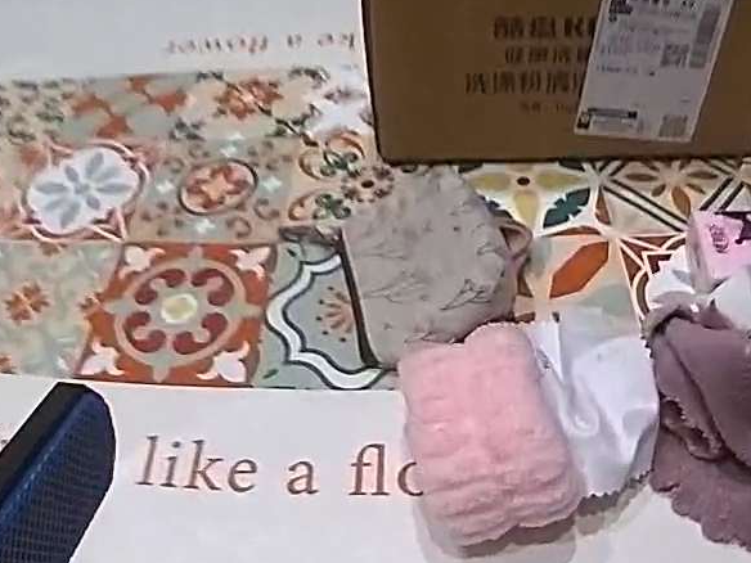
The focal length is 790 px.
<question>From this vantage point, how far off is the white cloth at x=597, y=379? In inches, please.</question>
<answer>Looks like 12.0 in.</answer>
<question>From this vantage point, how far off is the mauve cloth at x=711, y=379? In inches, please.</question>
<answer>Looks like 11.2 in.</answer>
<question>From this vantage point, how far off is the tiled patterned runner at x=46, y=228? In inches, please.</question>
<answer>Looks like 16.9 in.</answer>
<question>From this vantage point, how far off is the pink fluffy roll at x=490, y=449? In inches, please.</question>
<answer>Looks like 10.1 in.</answer>
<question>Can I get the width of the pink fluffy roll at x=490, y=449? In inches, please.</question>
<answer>2.0 in</answer>
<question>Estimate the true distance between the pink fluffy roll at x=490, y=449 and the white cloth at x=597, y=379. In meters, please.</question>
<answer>~0.067 m</answer>
